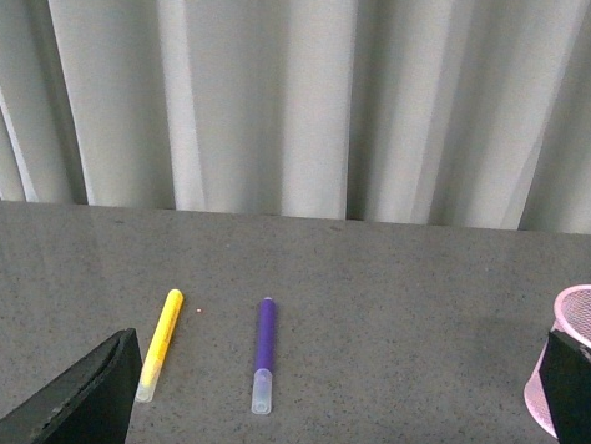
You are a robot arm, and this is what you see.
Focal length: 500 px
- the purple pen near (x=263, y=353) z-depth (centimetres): 43.3
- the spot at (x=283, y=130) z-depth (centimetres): 63.3
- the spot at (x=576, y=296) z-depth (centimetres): 38.6
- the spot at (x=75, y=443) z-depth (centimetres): 7.4
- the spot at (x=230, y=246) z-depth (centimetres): 60.8
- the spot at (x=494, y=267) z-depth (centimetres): 59.3
